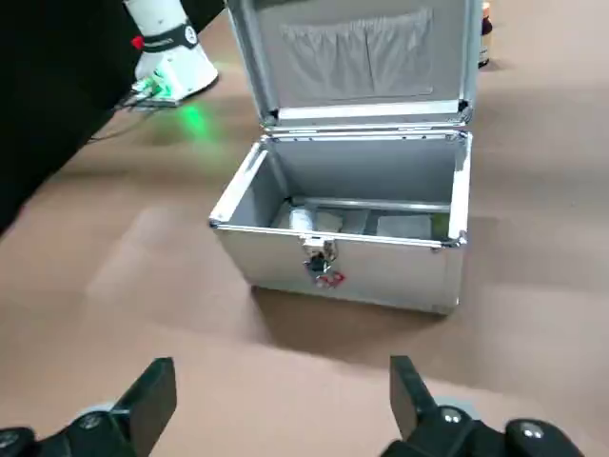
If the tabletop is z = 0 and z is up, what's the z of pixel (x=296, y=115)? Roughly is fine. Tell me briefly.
It's 132 millimeters up.
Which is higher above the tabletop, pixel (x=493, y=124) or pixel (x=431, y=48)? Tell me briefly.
It's pixel (x=431, y=48).
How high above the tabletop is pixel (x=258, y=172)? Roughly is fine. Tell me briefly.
It's 104 millimeters up.
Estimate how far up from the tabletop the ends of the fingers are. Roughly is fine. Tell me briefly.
The tips are 225 millimeters up.
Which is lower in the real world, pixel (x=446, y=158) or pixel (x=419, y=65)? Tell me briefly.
It's pixel (x=446, y=158).
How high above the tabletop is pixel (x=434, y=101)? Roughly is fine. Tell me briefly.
Its height is 133 millimeters.
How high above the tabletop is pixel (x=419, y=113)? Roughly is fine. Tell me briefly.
Its height is 127 millimeters.
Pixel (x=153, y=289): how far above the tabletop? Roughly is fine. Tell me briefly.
Its height is 0 millimeters.
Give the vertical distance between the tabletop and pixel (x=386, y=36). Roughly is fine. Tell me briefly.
It's 209 millimeters up.
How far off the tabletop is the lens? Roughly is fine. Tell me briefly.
The camera is at 370 millimeters.
